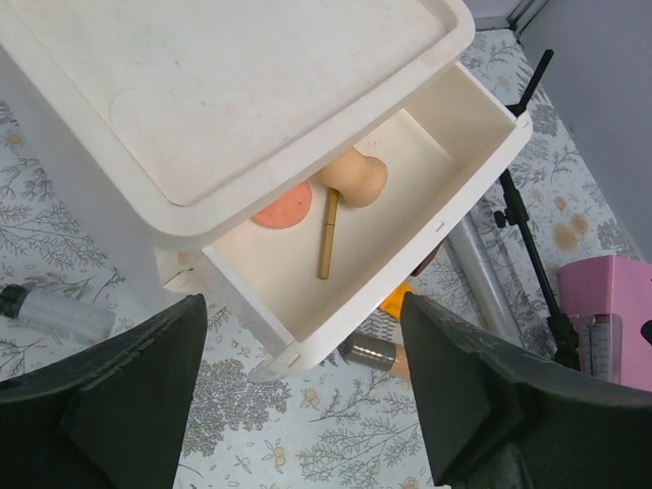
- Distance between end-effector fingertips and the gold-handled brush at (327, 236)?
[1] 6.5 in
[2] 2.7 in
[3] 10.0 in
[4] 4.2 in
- 1
